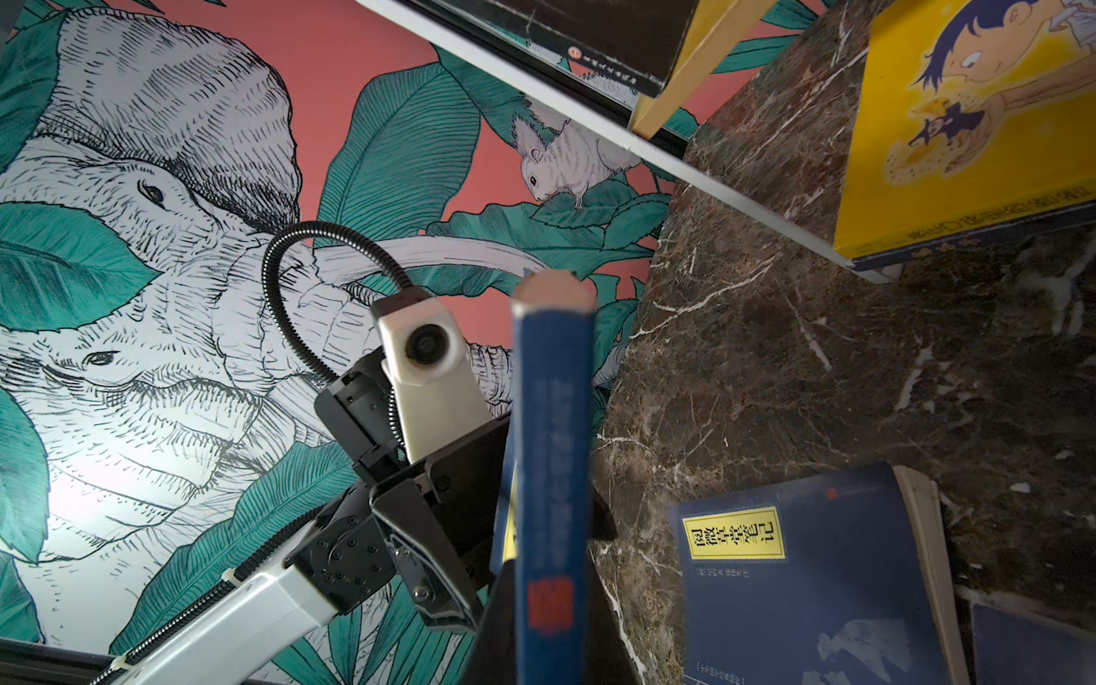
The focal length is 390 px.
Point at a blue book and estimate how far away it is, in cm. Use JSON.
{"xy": [820, 600], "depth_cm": 21.9}
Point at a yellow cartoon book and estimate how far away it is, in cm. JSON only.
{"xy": [972, 155], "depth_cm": 18.0}
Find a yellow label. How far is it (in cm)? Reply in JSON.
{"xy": [740, 534], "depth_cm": 28.4}
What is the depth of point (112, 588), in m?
0.542
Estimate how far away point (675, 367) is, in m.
0.480
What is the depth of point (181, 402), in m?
0.555
